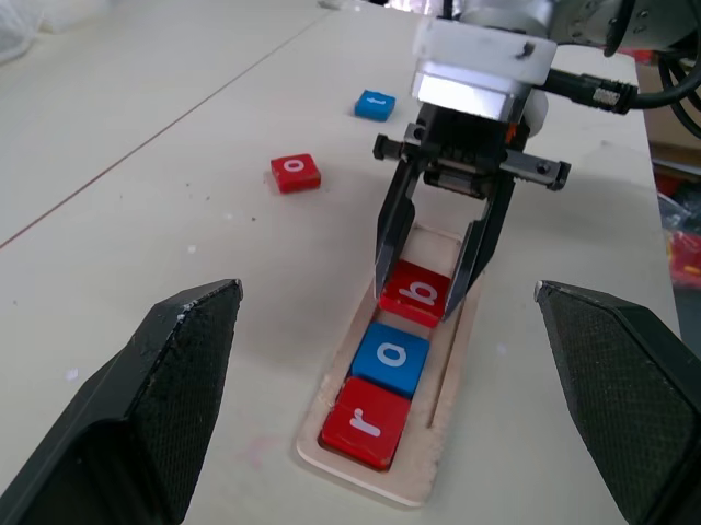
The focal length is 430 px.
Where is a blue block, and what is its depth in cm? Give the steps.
Location: (390, 356)
Edge pixels: (360, 346), (420, 370)
Size in pixels = sqrt((420 - 360)^2 + (370 - 346)^2) = 65 px
Physical size ≈ 3.0 cm
Depth = focal length * physical size / size in pixels = 430 * 3.0 / 65 = 19.8 cm
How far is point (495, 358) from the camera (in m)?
0.22
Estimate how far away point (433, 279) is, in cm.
22.5
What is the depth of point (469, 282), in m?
0.20
